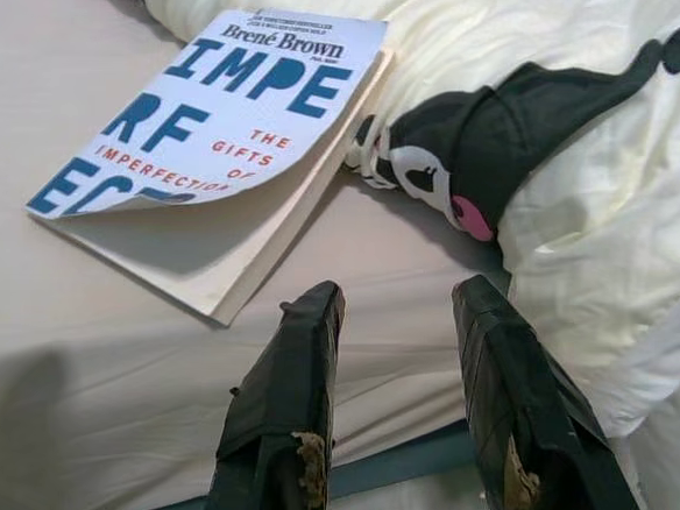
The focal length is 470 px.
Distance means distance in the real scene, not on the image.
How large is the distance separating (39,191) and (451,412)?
0.331 meters

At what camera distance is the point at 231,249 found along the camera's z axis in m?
0.257

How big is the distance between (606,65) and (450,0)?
133 millimetres

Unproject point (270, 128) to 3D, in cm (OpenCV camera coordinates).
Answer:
(-4.1, -7.4, 27.9)

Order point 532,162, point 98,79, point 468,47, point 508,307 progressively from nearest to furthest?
1. point 508,307
2. point 532,162
3. point 468,47
4. point 98,79

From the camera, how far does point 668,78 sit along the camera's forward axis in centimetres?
20.4

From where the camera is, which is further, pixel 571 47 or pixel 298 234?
pixel 298 234

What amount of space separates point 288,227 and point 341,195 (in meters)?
0.062

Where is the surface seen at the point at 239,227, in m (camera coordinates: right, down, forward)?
(-0.056, -0.015, 0.263)

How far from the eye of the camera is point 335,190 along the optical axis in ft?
1.064

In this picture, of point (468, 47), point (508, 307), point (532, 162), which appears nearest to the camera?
point (508, 307)

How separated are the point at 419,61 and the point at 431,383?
0.696 ft

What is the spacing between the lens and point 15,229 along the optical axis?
28.2 centimetres

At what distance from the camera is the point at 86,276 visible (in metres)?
0.266

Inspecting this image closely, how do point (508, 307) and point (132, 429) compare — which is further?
point (132, 429)

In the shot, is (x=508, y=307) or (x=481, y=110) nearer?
(x=508, y=307)

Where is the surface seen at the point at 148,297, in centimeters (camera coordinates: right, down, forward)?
(-10.4, 2.3, 25.9)

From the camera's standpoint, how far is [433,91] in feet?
0.870

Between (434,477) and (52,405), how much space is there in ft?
1.798

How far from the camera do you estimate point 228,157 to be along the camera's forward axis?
0.271 m

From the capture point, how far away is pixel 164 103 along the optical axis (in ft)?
1.015

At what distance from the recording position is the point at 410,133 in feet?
0.884

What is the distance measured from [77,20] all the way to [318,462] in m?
0.524
